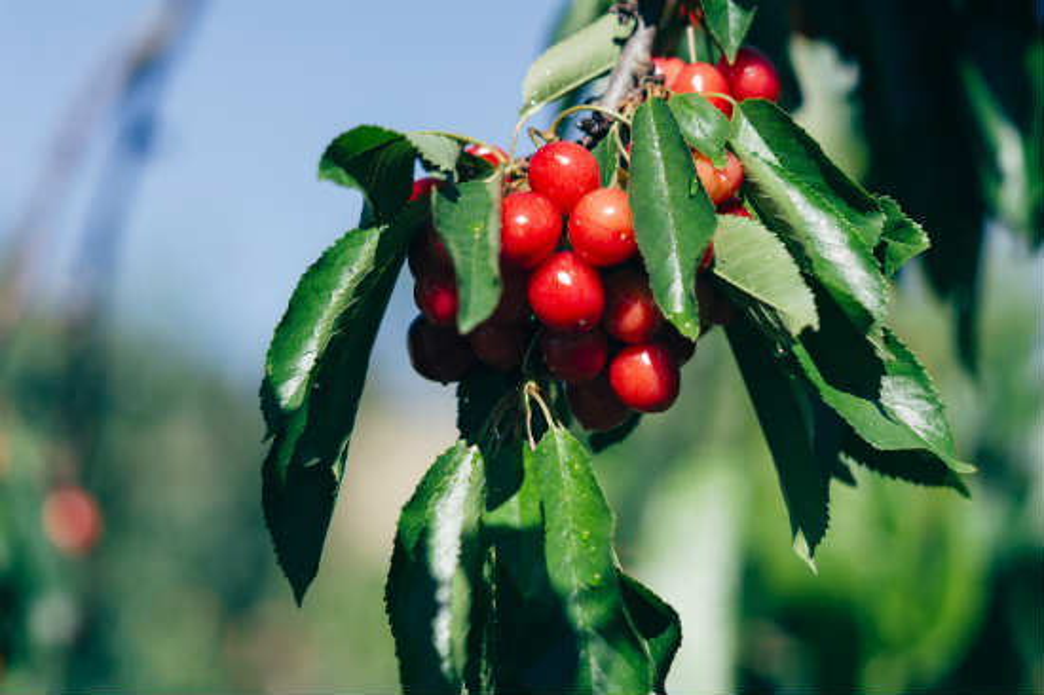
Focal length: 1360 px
line length the cluster of cherries located at (579,272) to the spot at pixel (644,181): 0.029 meters
depth to the cluster of cherries: 0.350 meters
lens-to-unripe pale cherry located at (566,293) distance: 0.348 meters
camera-to-green leaf located at (323,384) distance: 0.352 meters
d(the green leaf located at (323,384), the unripe pale cherry located at (566,293)): 0.067 meters
the spot at pixel (674,124) distance to camera: 0.348 meters
estimated 3D distance, the spot at pixel (674,124) to the spot at pixel (492,464): 0.101 meters
